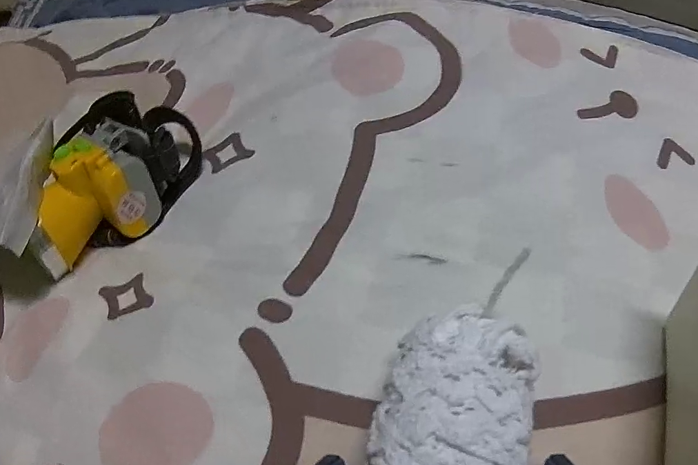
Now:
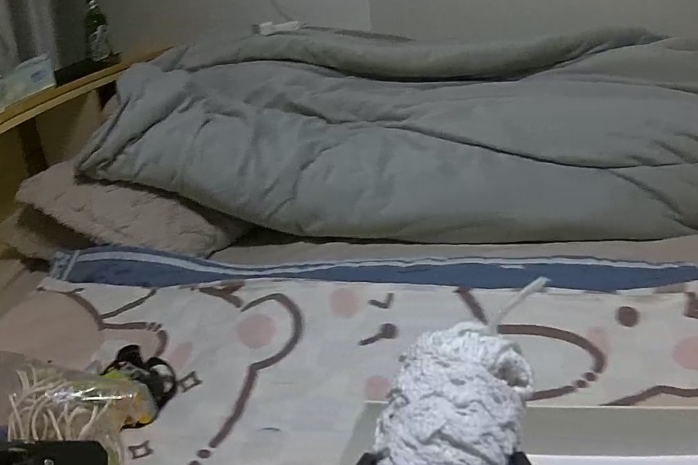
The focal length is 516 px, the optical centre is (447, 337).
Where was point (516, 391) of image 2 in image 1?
moved
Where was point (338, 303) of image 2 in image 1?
[525, 41]
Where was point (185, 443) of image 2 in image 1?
[225, 280]
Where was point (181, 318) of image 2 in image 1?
[211, 50]
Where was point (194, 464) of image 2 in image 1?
[253, 337]
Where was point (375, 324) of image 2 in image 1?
[599, 88]
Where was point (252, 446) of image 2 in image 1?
[387, 292]
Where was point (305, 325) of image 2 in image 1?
[465, 68]
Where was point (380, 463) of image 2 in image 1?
on the gripper
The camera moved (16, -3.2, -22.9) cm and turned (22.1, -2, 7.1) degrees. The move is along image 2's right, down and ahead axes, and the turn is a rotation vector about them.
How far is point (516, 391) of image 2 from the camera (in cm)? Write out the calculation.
Match in image 1: it moved, so can't triangulate
Estimated depth ~ 14.0 cm
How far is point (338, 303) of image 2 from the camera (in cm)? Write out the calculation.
Match in image 1: (525, 41)
Lens distortion: too large to triangulate
Estimated depth ~ 55.0 cm
